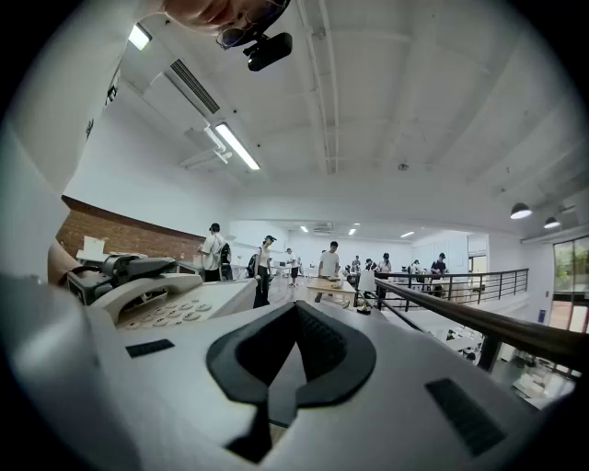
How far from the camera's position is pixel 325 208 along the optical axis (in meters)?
3.358

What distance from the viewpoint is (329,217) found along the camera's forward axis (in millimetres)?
3304

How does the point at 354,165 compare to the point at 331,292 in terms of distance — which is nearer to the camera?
the point at 331,292

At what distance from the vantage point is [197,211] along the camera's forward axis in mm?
3010

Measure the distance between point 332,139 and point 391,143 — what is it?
122.9 cm

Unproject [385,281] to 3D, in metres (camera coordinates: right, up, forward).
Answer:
(1.011, -0.553, 1.350)

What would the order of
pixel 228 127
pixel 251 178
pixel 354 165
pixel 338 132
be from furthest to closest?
pixel 251 178
pixel 354 165
pixel 338 132
pixel 228 127

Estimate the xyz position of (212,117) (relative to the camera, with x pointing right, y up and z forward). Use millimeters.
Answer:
(-1387, 1932, 1687)

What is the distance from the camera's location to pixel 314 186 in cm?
352.3

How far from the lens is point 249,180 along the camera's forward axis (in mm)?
3990

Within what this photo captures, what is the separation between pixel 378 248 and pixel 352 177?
4.207 metres

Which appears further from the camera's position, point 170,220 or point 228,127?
point 170,220

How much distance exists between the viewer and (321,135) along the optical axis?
7.398 ft

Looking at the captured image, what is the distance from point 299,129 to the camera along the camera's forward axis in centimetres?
230.6

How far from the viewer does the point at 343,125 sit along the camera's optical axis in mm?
2135

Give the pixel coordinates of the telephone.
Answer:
(156, 294)

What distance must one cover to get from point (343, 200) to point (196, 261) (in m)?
3.730

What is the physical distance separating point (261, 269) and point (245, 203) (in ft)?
6.883
